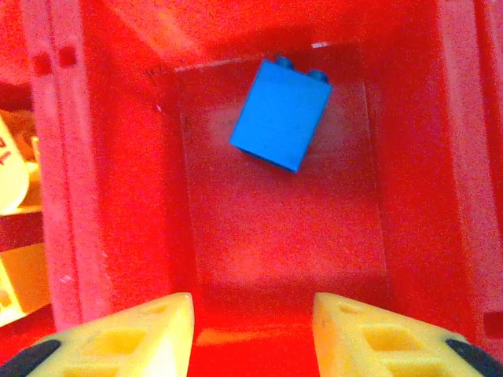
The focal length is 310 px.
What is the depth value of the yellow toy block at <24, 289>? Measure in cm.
Estimated at 14.9 cm.
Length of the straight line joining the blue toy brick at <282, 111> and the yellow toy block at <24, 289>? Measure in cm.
14.9 cm
